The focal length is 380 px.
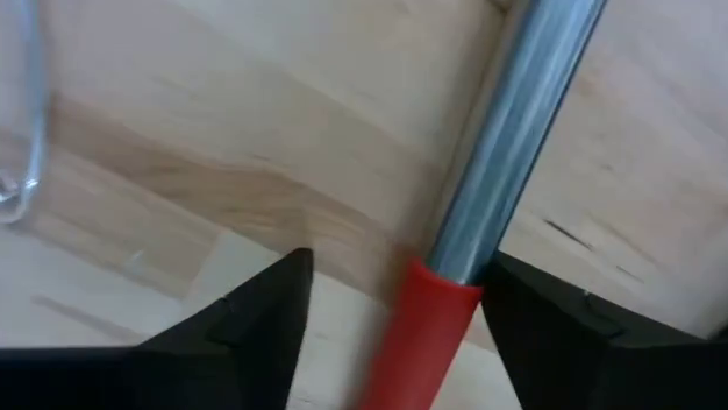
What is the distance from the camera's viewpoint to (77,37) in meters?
0.078

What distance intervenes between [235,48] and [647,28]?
89 millimetres

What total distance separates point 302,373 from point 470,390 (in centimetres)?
5.5

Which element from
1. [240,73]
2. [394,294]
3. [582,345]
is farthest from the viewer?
[394,294]

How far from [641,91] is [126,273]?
134mm

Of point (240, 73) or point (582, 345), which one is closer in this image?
point (582, 345)

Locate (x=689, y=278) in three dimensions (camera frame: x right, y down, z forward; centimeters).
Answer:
(9.8, 2.2, 11.4)

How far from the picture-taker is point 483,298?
99mm

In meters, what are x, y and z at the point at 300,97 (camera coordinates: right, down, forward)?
(-0.014, -0.024, 0.085)

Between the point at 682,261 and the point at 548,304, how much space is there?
70 millimetres

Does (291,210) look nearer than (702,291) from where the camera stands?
Yes

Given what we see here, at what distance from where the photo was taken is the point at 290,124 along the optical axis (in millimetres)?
87

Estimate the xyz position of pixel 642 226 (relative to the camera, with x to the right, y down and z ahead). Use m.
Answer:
(0.076, 0.006, 0.103)

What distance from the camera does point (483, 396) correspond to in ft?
0.409

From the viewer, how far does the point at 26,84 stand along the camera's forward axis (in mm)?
80

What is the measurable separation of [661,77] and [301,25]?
0.268 feet

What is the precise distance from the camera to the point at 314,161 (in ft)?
0.298

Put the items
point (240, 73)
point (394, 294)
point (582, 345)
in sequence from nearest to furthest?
point (582, 345) → point (240, 73) → point (394, 294)

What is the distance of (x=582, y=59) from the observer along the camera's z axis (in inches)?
3.13

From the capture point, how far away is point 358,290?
108 mm

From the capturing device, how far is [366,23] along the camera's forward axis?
0.268 feet

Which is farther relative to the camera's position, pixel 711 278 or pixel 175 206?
pixel 711 278
